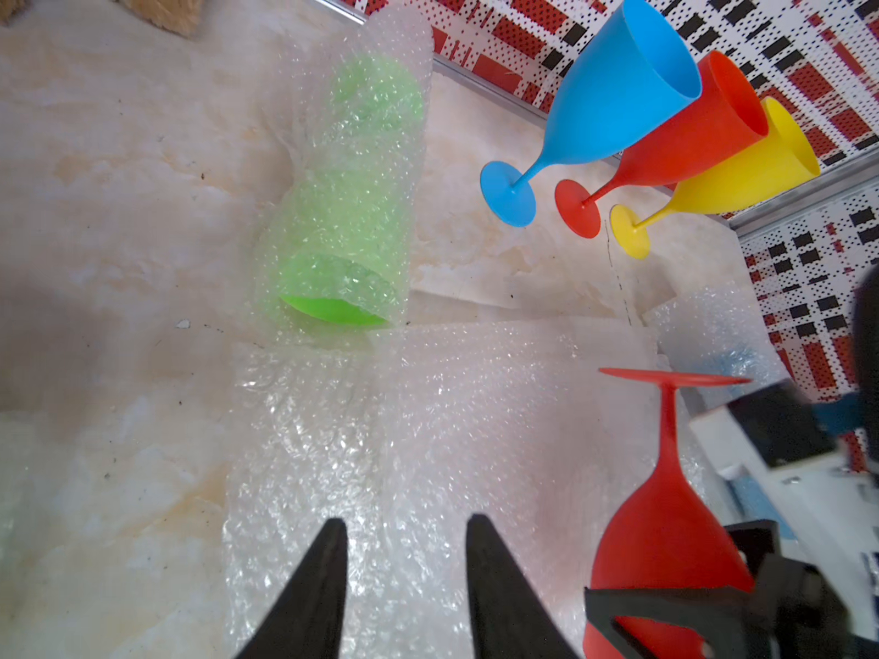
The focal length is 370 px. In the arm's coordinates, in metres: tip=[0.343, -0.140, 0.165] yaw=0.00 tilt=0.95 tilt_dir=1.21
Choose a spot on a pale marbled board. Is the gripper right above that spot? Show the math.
Pale marbled board: pixel (70, 188)
Spot straight below the gripper: (291, 509)
Offset right in the picture ≈ -0.150 m
Offset up in the picture ≈ 0.167 m
Picture right, in the arm's axes = (cos(yaw), sin(yaw)) = (cos(0.00), sin(0.00)) = (1.000, 0.000)
Picture up, in the arm's axes = (-sin(yaw), cos(yaw)) = (0.000, 1.000)
Move = offset right * picture right + offset up * picture up = -0.150 * (1.000, 0.000) + 0.167 * (0.000, 1.000) = (-0.150, 0.167) m
Goal = tip + move = (0.343, -0.140) + (-0.150, 0.167) = (0.193, 0.027) m
Length of the move = sqrt((-0.150)^2 + 0.167^2) = 0.224 m
Lined up (within 0.02 m)? 0.224 >= 0.02, so no
